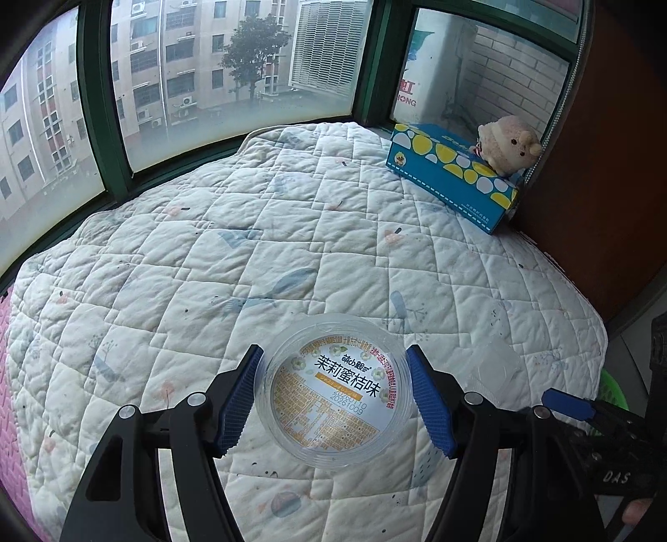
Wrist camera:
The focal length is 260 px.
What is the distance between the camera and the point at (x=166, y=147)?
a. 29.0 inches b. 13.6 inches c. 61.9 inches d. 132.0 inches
b. 13.6 inches
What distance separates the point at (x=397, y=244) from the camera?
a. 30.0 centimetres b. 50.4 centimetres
a. 30.0 centimetres
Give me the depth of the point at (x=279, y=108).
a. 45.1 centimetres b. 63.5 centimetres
a. 45.1 centimetres
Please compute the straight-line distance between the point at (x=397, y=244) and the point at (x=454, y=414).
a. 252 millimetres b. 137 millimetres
a. 252 millimetres
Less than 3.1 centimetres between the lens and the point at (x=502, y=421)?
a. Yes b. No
b. No
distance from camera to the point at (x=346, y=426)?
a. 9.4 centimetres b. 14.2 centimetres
a. 9.4 centimetres
